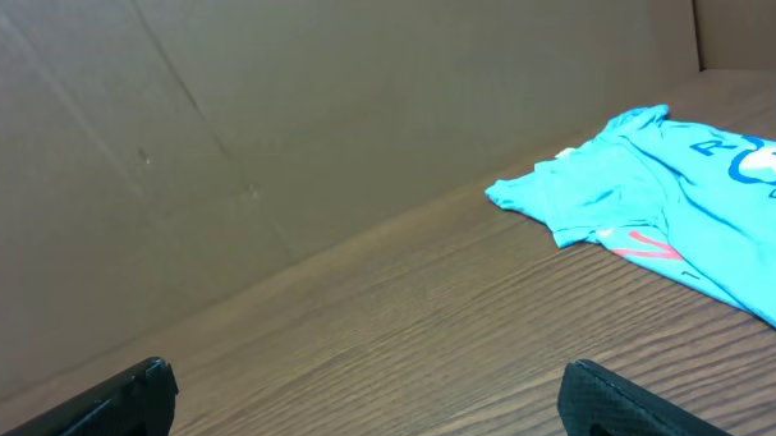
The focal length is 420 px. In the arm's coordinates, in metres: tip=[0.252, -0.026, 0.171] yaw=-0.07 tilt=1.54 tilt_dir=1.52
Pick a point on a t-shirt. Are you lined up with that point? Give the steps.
T-shirt: pixel (659, 205)
Going straight down, the gripper lands: below the image
Offset right in the image ≈ 0.212 m
Offset up in the image ≈ 0.290 m
Image right, in the arm's axes = (cos(yaw), sin(yaw)) = (cos(-0.07), sin(-0.07)) = (0.998, -0.070)
Image up, in the arm's axes = (-sin(yaw), cos(yaw)) = (0.070, 0.998)
Move = offset right × image right + offset up × image up = 0.212 × (0.998, -0.070) + 0.290 × (0.070, 0.998) = (0.232, 0.275) m
Target = tip + move = (0.252, -0.026) + (0.232, 0.275) = (0.484, 0.249) m
Length of the move = √(0.232² + 0.275²) = 0.360 m
Lined up (within 0.02 m)? 0.360 ≥ 0.02, so no
